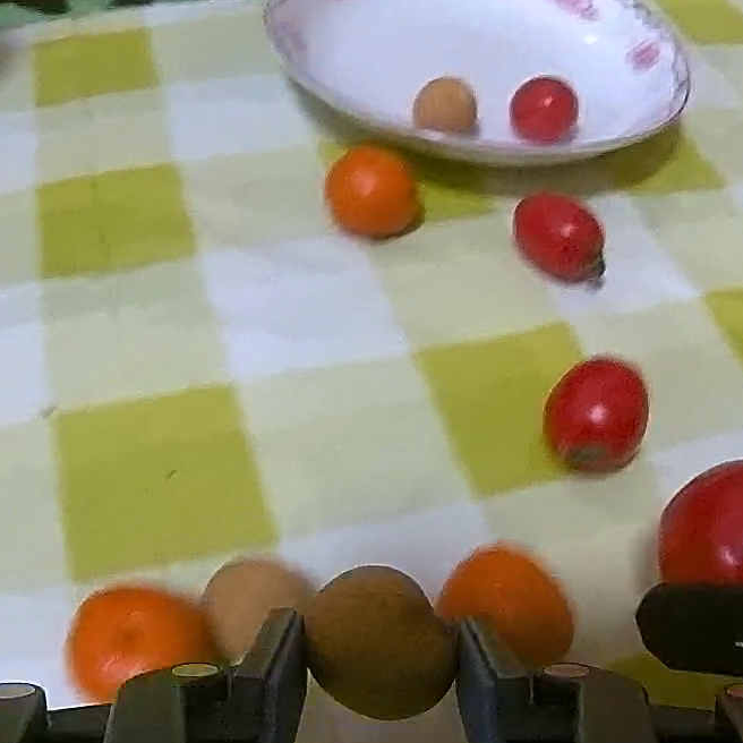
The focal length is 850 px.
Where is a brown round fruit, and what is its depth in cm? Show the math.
Pixel: (378, 646)
Edge pixels: (330, 582), (424, 710)
Apparent span = √((424 − 330)² + (710 − 582)²) = 159 px
Actual span ≈ 2.8 cm
Distance = focal length × actual span ÷ apparent span = 850 × 2.8 ÷ 159 = 15.0 cm
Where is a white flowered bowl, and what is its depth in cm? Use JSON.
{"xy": [385, 17], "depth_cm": 36.8}
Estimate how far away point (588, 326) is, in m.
0.281
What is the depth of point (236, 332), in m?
0.262
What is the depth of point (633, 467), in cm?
24.9
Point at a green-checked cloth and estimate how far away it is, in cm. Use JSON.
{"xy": [90, 340], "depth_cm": 25.3}
